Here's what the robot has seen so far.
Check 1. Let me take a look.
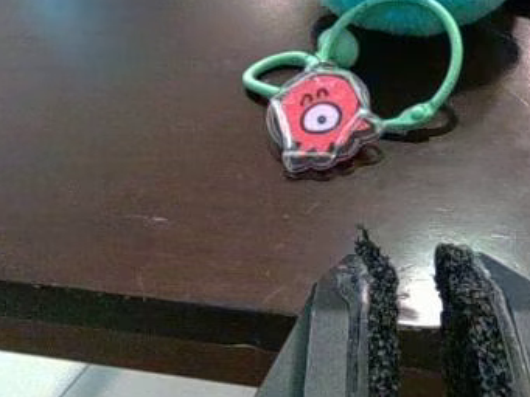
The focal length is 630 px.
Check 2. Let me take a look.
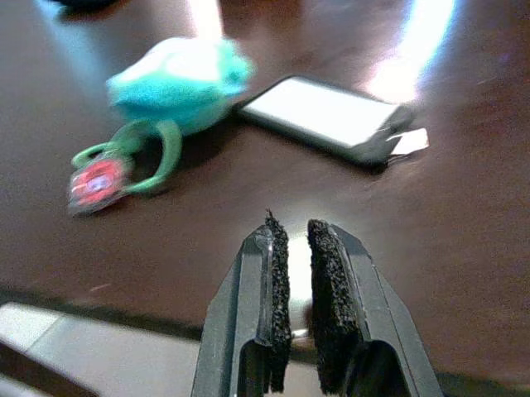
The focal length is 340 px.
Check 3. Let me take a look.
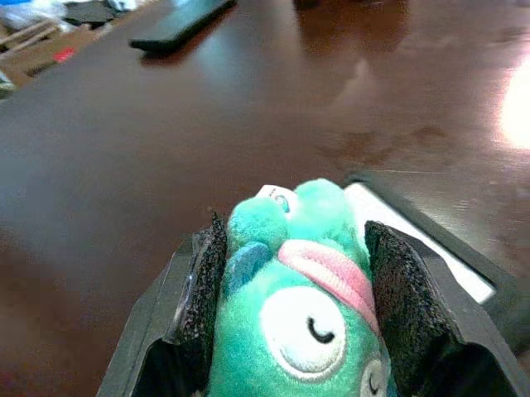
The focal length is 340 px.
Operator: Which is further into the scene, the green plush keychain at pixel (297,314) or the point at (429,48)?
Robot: The point at (429,48)
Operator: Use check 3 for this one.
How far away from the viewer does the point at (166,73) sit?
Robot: 34.3 cm
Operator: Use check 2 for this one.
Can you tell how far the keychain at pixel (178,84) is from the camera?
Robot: 17.5 cm
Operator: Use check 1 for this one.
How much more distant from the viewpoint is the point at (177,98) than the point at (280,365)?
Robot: 13.8 cm
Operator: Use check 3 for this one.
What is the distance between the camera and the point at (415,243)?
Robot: 8.9 cm
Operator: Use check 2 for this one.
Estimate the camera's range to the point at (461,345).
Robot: 10.5 cm
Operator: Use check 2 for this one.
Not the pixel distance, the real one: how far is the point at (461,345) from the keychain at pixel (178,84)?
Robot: 16.6 cm
